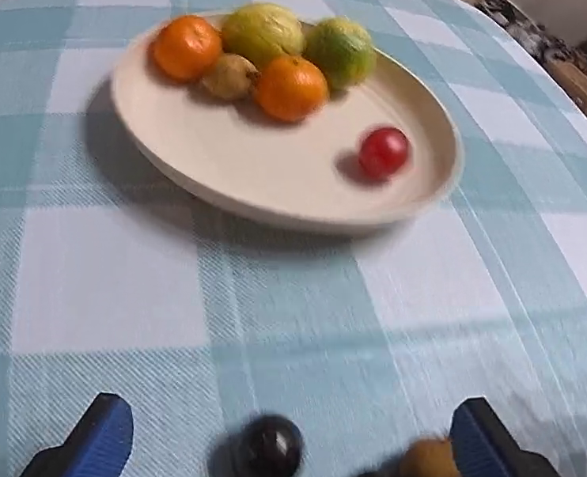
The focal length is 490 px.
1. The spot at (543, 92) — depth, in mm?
~501 mm
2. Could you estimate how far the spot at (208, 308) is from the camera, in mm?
~209 mm
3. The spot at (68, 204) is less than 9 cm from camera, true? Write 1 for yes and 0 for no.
0
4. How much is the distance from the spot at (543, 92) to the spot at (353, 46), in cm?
~31.6 cm
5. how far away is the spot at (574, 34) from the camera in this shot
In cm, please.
~215.1 cm
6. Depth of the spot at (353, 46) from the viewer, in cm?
~31.3 cm
